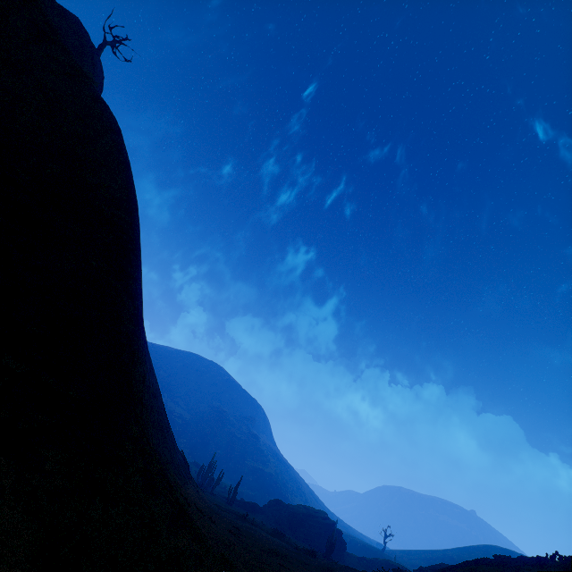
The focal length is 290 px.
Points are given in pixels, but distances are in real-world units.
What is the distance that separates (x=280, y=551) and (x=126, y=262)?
19833 millimetres

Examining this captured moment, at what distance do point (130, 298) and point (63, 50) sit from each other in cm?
1127

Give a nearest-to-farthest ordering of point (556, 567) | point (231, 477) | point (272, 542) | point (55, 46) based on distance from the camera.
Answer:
point (55, 46) → point (556, 567) → point (272, 542) → point (231, 477)

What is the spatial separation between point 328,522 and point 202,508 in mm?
42325

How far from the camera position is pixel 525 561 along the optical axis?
16.2 meters

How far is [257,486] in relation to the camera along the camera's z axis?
254 ft

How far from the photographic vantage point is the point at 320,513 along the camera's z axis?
50000 millimetres

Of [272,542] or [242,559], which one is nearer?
[242,559]

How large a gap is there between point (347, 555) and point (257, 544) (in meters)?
50.6

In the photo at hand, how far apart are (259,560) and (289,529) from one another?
143ft

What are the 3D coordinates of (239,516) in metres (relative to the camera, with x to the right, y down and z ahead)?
(-4.81, 24.07, 29.91)

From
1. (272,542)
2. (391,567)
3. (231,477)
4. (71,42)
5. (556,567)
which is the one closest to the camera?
(556,567)

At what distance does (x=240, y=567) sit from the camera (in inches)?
337

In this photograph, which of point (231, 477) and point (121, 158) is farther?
point (231, 477)

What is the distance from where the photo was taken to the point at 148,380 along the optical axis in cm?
1753

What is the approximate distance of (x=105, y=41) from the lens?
22438mm

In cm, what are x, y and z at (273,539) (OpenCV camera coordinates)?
(-100, 2110, 2381)

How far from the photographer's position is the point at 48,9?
16.3 m

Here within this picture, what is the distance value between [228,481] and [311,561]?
6605cm

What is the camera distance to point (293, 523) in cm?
4572

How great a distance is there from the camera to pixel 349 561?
4891cm

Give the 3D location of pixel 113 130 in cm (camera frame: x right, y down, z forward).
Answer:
(-715, -648, 1188)
